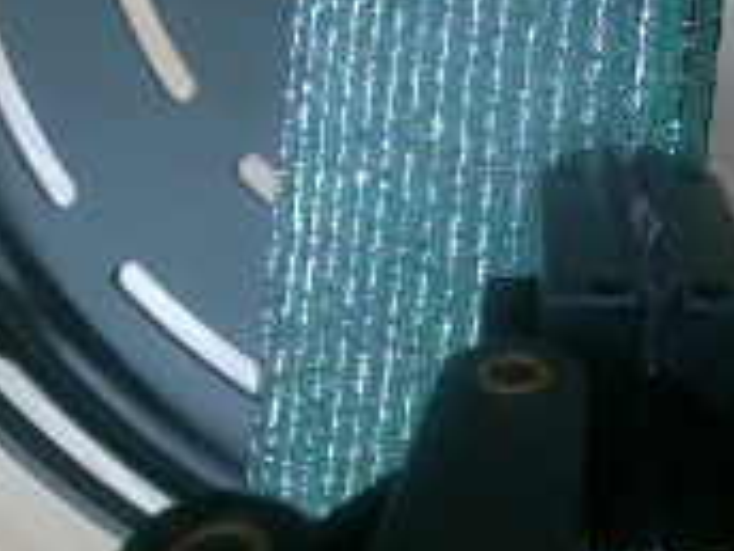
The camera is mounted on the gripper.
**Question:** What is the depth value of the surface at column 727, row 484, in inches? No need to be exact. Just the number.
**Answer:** 3

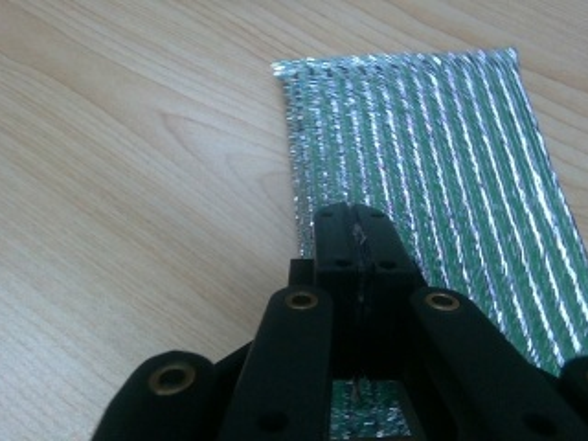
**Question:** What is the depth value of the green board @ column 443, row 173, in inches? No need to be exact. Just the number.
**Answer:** 6

